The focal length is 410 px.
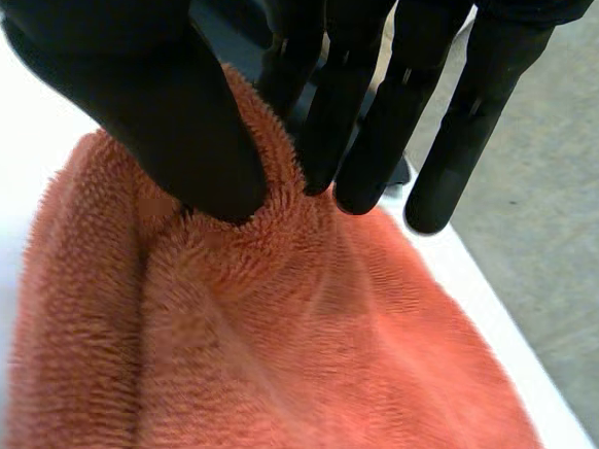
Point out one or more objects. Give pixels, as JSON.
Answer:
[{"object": "orange towel", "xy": [315, 377]}]

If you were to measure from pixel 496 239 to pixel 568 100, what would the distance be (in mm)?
242

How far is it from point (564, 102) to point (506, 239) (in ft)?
0.77

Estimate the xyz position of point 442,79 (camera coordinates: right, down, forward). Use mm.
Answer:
(287, -291, 815)

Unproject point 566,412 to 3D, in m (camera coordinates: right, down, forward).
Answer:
(0.328, 0.231, 0.490)

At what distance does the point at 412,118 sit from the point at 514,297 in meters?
0.56

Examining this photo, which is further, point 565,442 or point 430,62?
point 565,442

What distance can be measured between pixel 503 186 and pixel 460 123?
0.60 m

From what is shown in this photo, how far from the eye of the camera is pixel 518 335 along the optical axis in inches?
22.20

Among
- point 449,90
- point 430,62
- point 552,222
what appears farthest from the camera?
point 449,90

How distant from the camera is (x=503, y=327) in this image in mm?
526

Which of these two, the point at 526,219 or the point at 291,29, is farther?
the point at 526,219

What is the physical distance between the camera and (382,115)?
0.14 m

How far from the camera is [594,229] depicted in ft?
1.82

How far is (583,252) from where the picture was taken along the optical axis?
55.5 centimetres

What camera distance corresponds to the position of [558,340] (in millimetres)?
546

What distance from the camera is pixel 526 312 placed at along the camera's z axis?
583 millimetres

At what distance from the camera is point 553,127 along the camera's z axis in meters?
0.63
